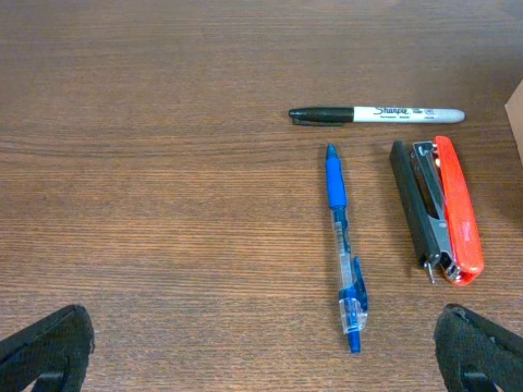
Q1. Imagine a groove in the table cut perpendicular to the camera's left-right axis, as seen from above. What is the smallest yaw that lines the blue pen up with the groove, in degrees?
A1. ~5 deg.

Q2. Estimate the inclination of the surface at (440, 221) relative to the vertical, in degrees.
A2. ~79 deg.

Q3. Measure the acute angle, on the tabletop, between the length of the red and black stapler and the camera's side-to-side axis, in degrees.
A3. ~89 deg.

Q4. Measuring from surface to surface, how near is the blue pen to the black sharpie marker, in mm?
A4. ~30 millimeters.

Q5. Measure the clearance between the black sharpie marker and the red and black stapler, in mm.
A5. ~22 millimeters.

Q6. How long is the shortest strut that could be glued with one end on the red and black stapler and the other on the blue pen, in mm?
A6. ~34 millimeters.

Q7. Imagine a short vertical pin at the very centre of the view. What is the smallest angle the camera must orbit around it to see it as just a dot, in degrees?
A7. ~34 deg.

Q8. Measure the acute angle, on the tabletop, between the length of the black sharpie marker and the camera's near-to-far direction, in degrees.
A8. ~82 deg.

